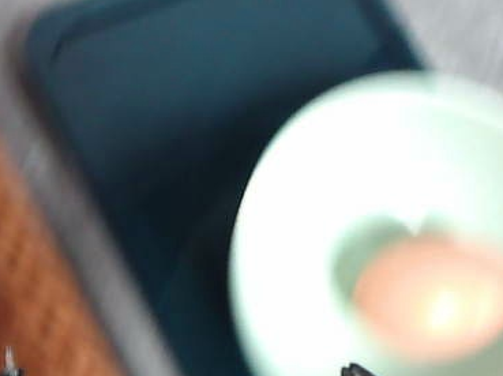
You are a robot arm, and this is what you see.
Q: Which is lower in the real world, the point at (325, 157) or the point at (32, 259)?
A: the point at (325, 157)
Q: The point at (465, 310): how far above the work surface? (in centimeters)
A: about 1.8 centimetres
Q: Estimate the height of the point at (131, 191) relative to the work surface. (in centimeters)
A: about 0.0 centimetres
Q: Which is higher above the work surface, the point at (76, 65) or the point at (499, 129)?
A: the point at (499, 129)
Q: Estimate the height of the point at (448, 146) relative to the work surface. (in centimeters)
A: about 3.2 centimetres
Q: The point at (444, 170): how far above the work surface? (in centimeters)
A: about 2.3 centimetres
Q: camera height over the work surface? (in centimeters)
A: about 24.1 centimetres
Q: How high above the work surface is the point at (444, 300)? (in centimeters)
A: about 1.5 centimetres
